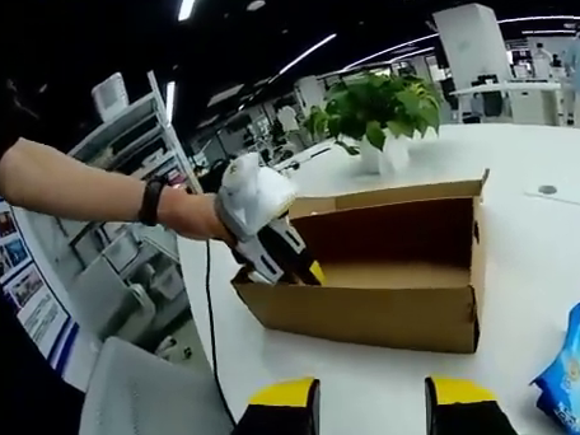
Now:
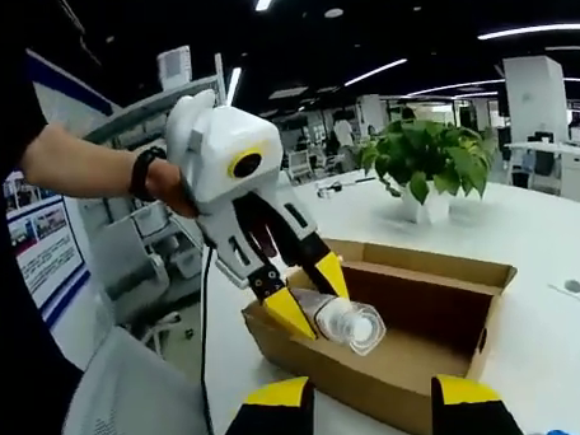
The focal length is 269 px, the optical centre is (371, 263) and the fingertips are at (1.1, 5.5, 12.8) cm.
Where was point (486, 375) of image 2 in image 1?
[488, 274]
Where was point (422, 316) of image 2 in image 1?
[409, 238]
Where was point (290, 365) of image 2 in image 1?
[291, 323]
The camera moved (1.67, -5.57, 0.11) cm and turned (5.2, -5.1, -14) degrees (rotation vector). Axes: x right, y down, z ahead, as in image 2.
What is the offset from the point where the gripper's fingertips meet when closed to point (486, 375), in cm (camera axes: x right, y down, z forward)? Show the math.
Match in image 1: (488, 274)
Lens distortion: too large to triangulate
Estimated depth ≈ 28.8 cm
Right of the camera ≈ 14.2 cm
Down from the camera ≈ 13.9 cm
Offset = (right, down, depth) - fingertips = (14.2, 13.9, 28.8) - (1.1, 5.5, 12.8) = (13.1, 8.4, 16.0) cm
Between the fingers? no
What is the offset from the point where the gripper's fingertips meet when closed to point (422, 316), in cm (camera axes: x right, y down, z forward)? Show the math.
Match in image 1: (409, 238)
Lens distortion: small
With the camera's turn undone = (409, 238) rotated by (-5.2, 5.1, 14) degrees = (435, 275)
Shift in y = 275 - 316 = -41 px
Pixels from centre = 275 - 263 = 12 px
Depth = (focal length · move down - pixels from centre · move ahead) / shift = (269 · (-5.57) - 12 · 0.11) / (-41) = (-1498.33 - 1.32) / (-41) = -1499.65 / (-41) = 36.6 cm
Right of the camera ≈ 7.2 cm
Down from the camera ≈ 7.4 cm
Offset = (right, down, depth) - fingertips = (7.2, 7.4, 36.6) - (1.1, 5.5, 12.8) = (6.1, 1.9, 23.8) cm
Between the fingers? no
